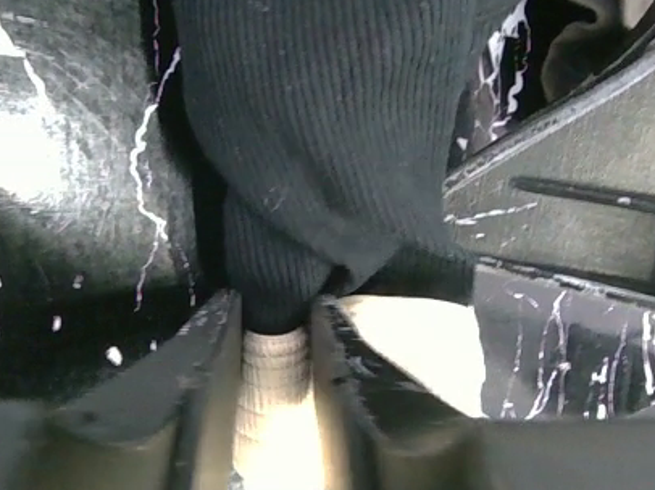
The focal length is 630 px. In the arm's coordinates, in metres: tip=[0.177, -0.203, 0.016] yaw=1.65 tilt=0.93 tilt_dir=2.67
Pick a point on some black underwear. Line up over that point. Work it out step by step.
Black underwear: at (328, 47)
Where the gripper would land: (273, 311)
Gap right in the picture ≈ -0.009 m (measured parallel to the ground, though from here the point appears right of the landing spot)
Gap up in the picture ≈ 0.056 m
Picture right, in the arm's axes = (cos(yaw), sin(yaw)) = (cos(1.65), sin(1.65)) = (-0.079, 0.997)
Picture up, in the arm's axes = (-sin(yaw), cos(yaw)) = (-0.997, -0.079)
Move = gap right × picture right + gap up × picture up = -0.009 × (-0.079, 0.997) + 0.056 × (-0.997, -0.079) = (-0.055, -0.013) m
New position = tip + move = (0.177, -0.203) + (-0.055, -0.013) = (0.122, -0.216) m
Distance to move = √((-0.055)² + (-0.013)²) = 0.057 m
Lined up already (within 0.02 m)? 0.057 ≥ 0.02, so no
